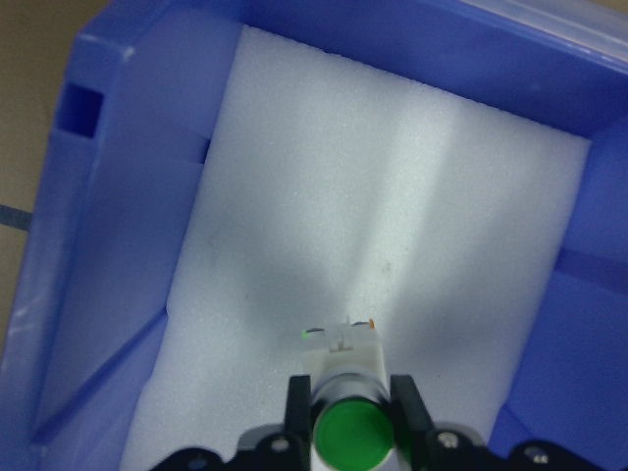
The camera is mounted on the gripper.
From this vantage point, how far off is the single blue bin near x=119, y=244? Measured from the camera, the single blue bin near x=119, y=244 is 13.8 cm away.
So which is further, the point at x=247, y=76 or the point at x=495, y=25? From the camera's viewpoint, the farther of the point at x=247, y=76 and the point at x=495, y=25 is the point at x=247, y=76.
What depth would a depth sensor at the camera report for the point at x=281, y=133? From the viewpoint of this photo, the point at x=281, y=133 is 22.6 cm away.
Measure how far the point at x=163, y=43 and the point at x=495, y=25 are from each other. From the point at x=163, y=43 to the point at x=495, y=25 it is 12.3 cm.
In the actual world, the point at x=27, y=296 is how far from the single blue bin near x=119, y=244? The distance separating the point at x=27, y=296 and the single blue bin near x=119, y=244 is roughly 3.4 cm.
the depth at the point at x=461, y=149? The camera's distance to the point at x=461, y=149 comes out to 23.2 cm.
